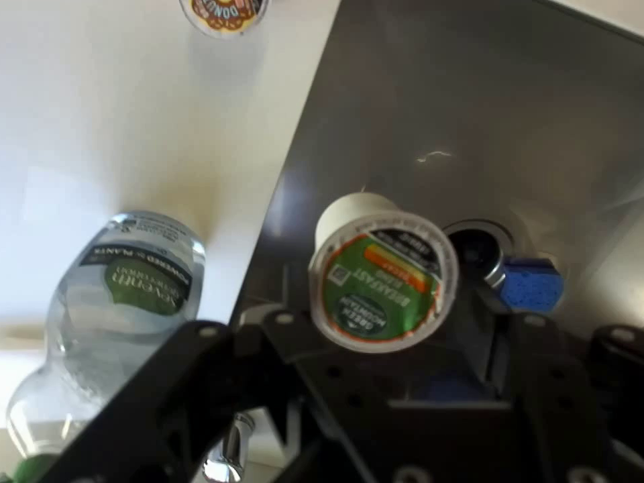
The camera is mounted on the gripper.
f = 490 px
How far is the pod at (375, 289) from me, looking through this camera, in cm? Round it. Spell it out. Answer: Sixteen centimetres.
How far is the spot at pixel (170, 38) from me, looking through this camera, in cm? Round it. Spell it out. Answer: Thirty-one centimetres.
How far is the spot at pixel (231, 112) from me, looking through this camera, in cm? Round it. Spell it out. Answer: Thirty-four centimetres.
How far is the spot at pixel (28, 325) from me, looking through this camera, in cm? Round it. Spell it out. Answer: Forty-two centimetres.
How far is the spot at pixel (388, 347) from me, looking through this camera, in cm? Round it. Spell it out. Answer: Seventeen centimetres.
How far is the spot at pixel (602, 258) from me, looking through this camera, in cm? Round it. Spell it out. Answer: Sixty-three centimetres.
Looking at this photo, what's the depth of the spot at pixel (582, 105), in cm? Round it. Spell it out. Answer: Fifty-three centimetres.
